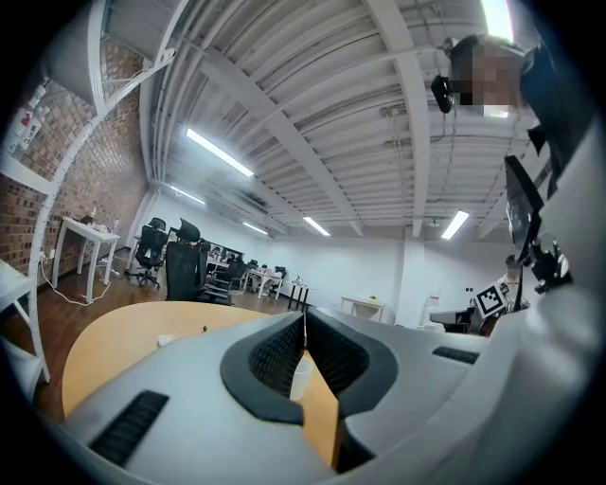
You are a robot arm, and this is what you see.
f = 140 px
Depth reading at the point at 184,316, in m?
0.44 m

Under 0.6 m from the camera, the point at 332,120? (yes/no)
no

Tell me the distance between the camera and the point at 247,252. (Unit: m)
5.14 m

